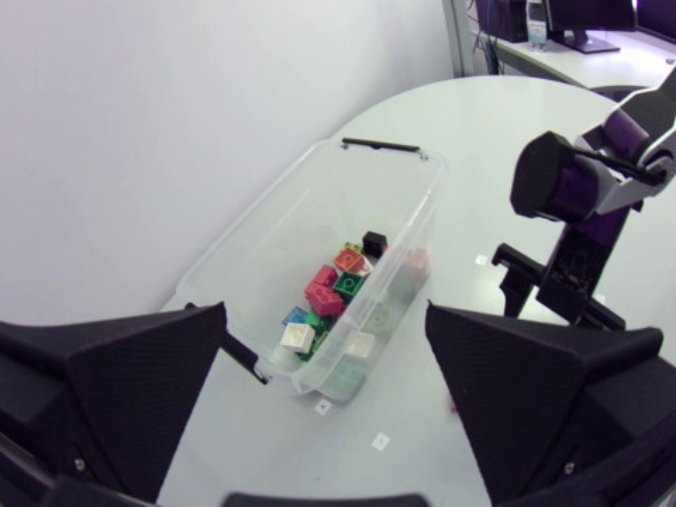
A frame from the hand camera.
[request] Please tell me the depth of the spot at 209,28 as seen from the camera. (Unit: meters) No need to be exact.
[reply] Approx. 0.45m.
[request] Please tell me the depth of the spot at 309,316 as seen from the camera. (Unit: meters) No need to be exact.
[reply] Approx. 0.41m.
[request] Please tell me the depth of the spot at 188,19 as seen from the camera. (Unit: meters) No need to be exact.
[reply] Approx. 0.40m.
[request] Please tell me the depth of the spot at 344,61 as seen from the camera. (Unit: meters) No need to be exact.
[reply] Approx. 0.74m.
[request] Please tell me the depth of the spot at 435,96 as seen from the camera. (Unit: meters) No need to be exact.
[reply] Approx. 0.79m.
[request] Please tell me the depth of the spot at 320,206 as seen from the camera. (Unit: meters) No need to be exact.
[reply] Approx. 0.43m.
